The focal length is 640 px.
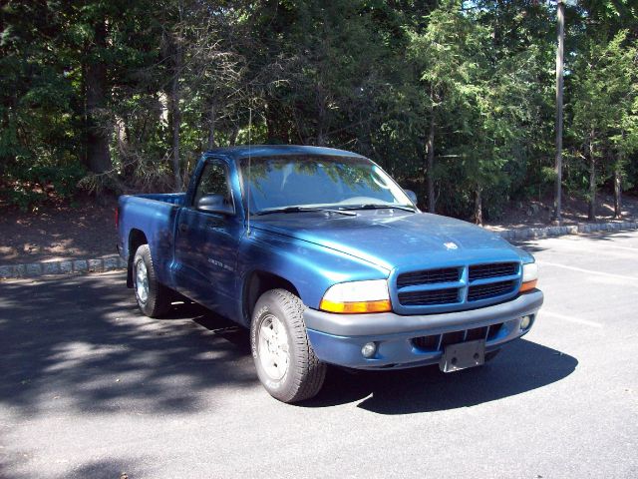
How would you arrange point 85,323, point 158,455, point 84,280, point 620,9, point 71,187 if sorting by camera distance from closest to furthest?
point 158,455 → point 85,323 → point 84,280 → point 71,187 → point 620,9

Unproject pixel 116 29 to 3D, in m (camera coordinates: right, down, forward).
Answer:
(-3.92, -4.05, 12.41)

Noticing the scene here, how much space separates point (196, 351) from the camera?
5.88 meters

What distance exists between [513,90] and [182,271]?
37.8ft

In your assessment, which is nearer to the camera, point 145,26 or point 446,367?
point 446,367

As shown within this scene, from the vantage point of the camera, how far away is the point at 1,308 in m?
7.59

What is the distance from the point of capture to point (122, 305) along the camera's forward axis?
25.3 ft

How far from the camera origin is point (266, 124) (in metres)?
14.1

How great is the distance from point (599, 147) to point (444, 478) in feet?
54.6

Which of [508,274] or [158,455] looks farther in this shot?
[508,274]

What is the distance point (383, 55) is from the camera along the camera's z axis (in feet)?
45.3

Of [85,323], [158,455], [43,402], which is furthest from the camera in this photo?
[85,323]

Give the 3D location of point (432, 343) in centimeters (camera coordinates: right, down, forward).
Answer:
(75, 69, 427)

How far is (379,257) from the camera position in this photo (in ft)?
13.7

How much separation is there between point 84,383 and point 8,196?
8.48 meters

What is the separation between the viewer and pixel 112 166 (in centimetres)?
1326

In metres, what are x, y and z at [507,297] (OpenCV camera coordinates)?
(1.38, 0.43, 4.69)

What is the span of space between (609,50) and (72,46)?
13.5m

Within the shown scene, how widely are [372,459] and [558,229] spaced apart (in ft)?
45.4

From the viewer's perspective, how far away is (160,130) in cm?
1259

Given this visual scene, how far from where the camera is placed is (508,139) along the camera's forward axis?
50.2ft

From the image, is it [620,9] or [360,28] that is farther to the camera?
[620,9]

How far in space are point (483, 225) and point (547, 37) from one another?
6790 mm
